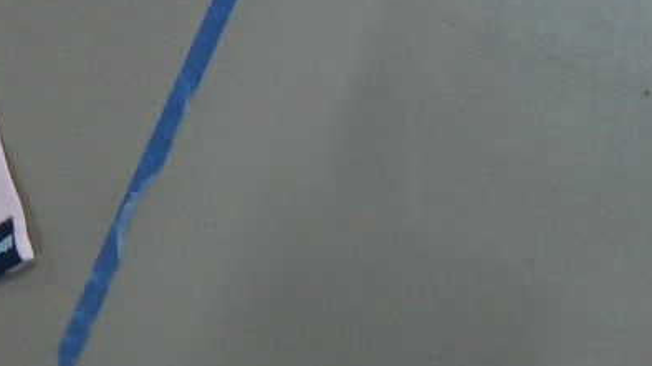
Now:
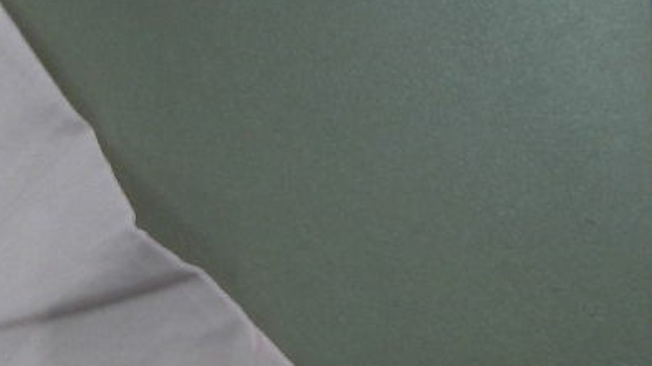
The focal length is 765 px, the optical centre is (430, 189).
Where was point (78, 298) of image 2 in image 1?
out of view
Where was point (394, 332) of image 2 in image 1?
[29, 75]
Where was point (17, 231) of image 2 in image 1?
out of view
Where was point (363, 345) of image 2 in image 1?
[12, 75]
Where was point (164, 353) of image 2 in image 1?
out of view
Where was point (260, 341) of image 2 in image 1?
out of view
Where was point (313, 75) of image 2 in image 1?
out of view
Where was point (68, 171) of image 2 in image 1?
out of view
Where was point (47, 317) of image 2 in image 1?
out of view
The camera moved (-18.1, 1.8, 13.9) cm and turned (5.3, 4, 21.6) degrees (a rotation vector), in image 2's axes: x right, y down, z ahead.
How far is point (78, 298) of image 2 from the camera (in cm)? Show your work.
Match in image 1: out of view, so can't triangulate
Estimated depth ≈ 17.3 cm
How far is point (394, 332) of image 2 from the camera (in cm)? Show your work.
Match in image 1: (29, 75)
Lens distortion: small
With the camera's turn undone = (29, 75) rotated by (-5.3, -4, -21.6) degrees = (-42, 313)
Disparity in x = -42 - 394 = -436 px
Pixels from centre = -42 - 430 = -472 px
Depth = (focal length × move right - pixels from centre × move ahead) / disparity = (765 × (-18.1) - (-472) × 13.9) / (-436) = (-13846.5 - (-6560.8)) / (-436) = -7285.7 / (-436) = 16.7 cm
